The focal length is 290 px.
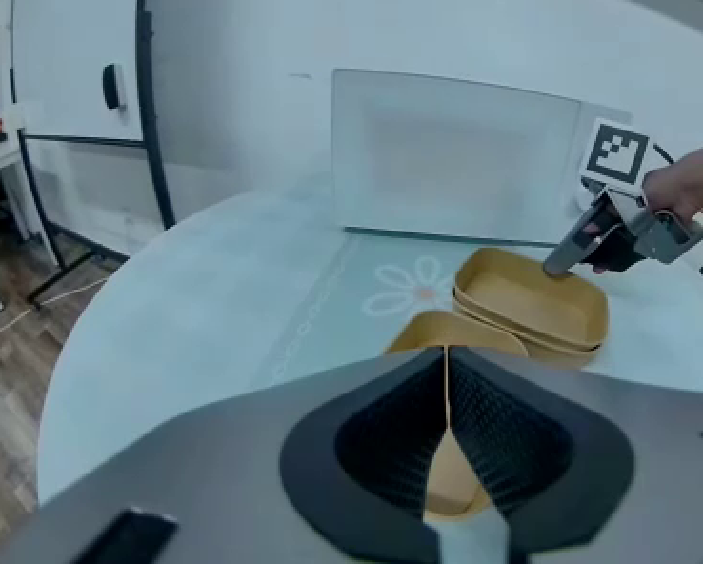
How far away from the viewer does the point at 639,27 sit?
0.933 feet

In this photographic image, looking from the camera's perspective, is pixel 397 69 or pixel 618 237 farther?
pixel 397 69

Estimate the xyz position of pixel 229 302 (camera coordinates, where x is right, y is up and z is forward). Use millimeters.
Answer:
(-148, -27, 366)

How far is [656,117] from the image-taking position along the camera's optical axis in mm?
397

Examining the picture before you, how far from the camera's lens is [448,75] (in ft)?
1.859

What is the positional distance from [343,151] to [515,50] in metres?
0.543

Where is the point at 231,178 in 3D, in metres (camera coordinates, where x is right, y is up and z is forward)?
(-0.445, 0.349, 1.006)

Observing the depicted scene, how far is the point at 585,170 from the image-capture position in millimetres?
200

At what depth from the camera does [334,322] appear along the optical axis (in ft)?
1.099

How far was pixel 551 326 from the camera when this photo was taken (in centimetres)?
28.5

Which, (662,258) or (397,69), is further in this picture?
(397,69)

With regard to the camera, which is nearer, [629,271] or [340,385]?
[340,385]

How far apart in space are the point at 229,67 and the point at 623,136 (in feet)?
3.416

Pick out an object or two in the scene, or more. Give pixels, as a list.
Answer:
- whiteboard [92,44]

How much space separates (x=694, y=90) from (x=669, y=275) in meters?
0.617

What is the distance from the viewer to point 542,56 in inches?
17.60

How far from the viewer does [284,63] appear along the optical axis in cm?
70.0

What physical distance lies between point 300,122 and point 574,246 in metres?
0.810
